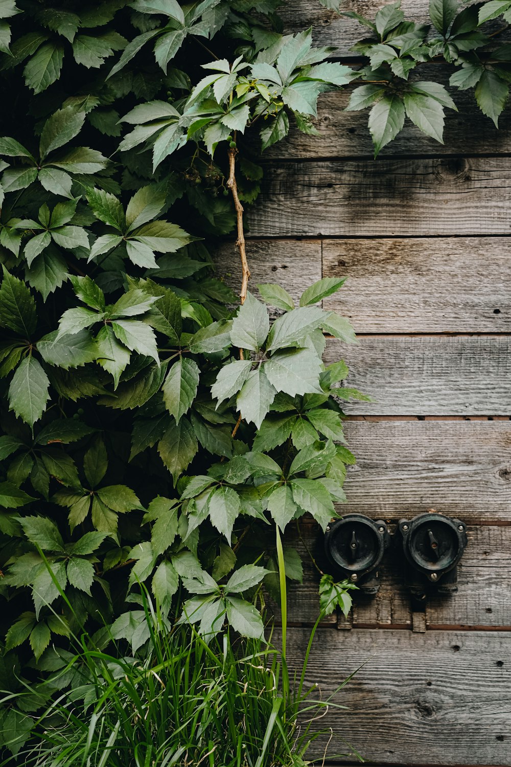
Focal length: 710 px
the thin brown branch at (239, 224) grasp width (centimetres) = 0.9
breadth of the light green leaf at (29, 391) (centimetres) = 5.3
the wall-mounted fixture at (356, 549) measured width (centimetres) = 9.8
